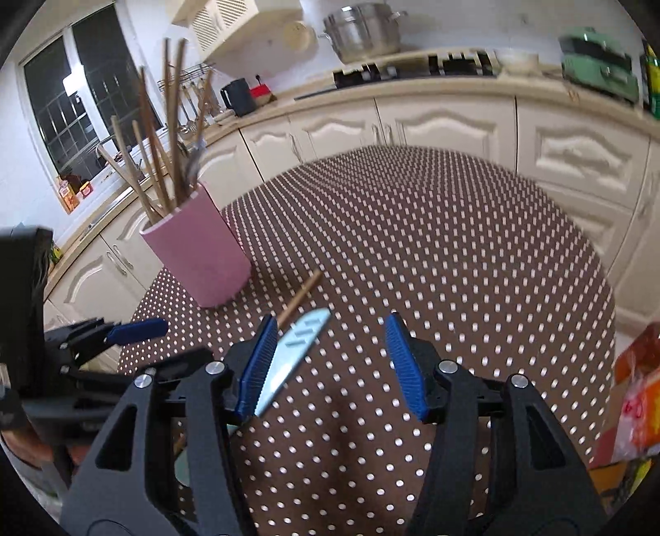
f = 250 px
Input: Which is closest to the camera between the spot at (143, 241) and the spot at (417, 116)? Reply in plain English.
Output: Pretty sure it's the spot at (417, 116).
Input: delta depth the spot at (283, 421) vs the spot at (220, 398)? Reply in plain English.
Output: Approximately 7.8 cm.
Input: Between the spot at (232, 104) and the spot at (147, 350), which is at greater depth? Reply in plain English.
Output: The spot at (232, 104) sits farther back.
